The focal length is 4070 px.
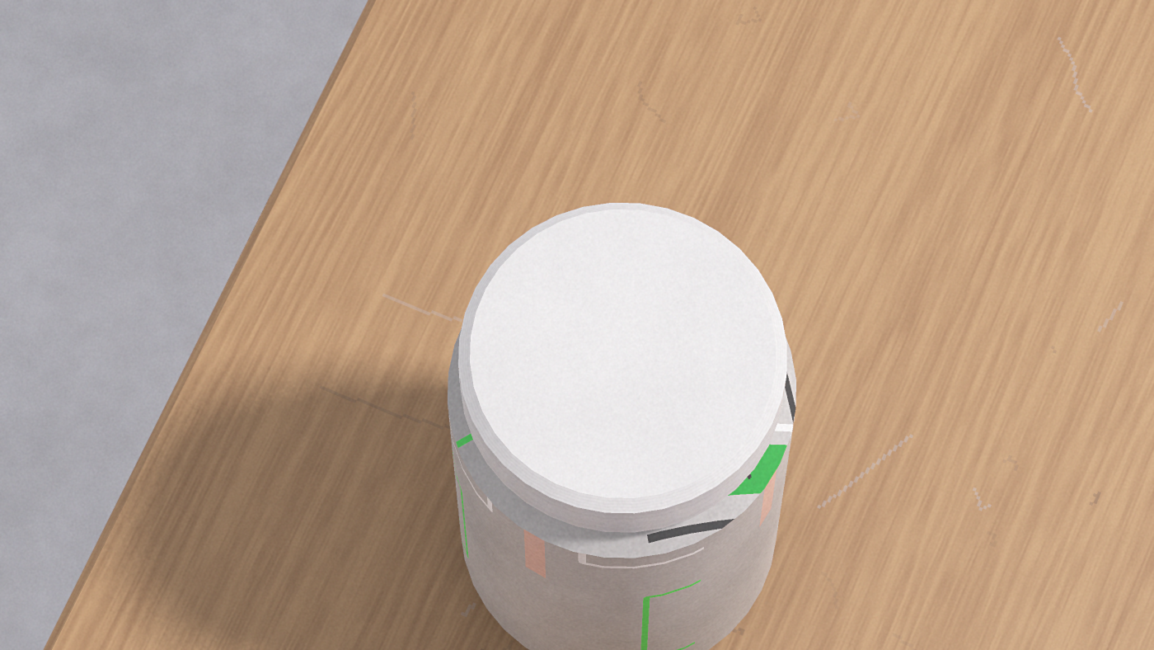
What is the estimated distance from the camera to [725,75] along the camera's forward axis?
815mm

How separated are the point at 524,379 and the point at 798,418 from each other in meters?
0.12

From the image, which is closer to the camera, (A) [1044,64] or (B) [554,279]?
(B) [554,279]

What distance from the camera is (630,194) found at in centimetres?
80.6

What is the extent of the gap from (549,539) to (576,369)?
3.1 cm

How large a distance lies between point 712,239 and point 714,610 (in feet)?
0.28

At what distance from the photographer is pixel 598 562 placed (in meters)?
0.70

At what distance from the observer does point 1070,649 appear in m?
0.78

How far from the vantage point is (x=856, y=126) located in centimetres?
81.1

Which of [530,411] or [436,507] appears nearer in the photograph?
[530,411]

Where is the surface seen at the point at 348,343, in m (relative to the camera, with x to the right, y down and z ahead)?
(-0.045, 0.004, 0.796)

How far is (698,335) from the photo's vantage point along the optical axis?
2.249 feet

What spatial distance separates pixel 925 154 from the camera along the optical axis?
80.9 cm

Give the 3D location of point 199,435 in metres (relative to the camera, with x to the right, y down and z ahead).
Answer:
(-0.073, 0.021, 0.790)

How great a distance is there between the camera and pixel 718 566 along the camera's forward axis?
2.350 feet

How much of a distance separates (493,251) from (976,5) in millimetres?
111

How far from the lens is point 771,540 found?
750 millimetres

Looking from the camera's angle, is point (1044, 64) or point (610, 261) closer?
point (610, 261)

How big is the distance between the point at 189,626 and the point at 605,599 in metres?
0.10

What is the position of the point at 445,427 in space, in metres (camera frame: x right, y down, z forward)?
(-0.026, 0.020, 0.790)

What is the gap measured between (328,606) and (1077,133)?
17.7 cm
